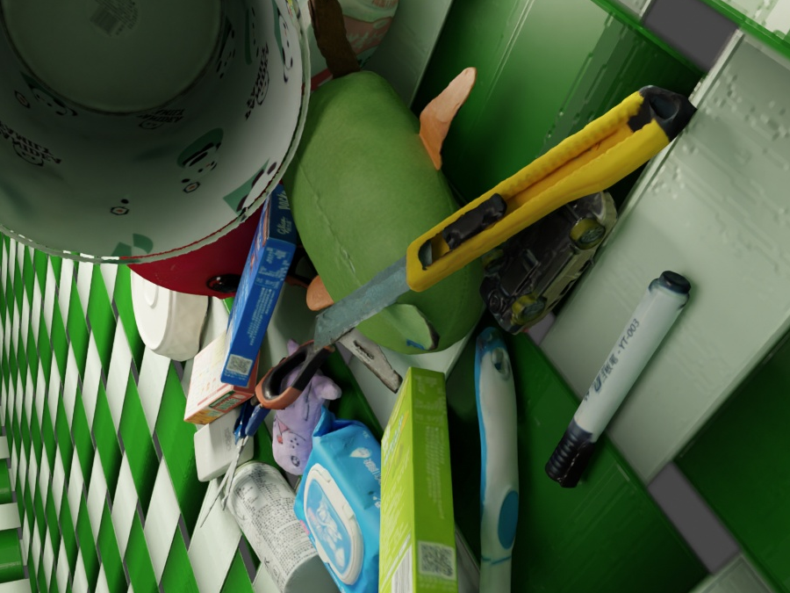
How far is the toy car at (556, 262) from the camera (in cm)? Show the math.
Opposite edges: (486, 308), (617, 211)
True size parallel to the image plane ≈ 8.4 cm
Size in pixels = √((617 − 486)² + (308 − 211)²) = 163 px
Focal length ≈ 810 px
Distance = focal length × true size / size in pixels = 810 × 8.4 / 163 = 41.7 cm
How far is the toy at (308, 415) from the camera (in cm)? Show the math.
Opposite edges: (323, 374), (278, 465)
True size parallel to the image plane ≈ 8.6 cm
Size in pixels = √((323 − 278)² + (465 − 374)²) = 102 px
Distance = focal length × true size / size in pixels = 810 × 8.6 / 102 = 68.3 cm
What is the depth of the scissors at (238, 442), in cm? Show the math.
Opposite edges: (265, 377), (198, 525)
True size parallel to the image plane ≈ 14.9 cm
Size in pixels = √((265 − 198)² + (525 − 377)²) = 162 px
Distance = focal length × true size / size in pixels = 810 × 14.9 / 162 = 74.5 cm
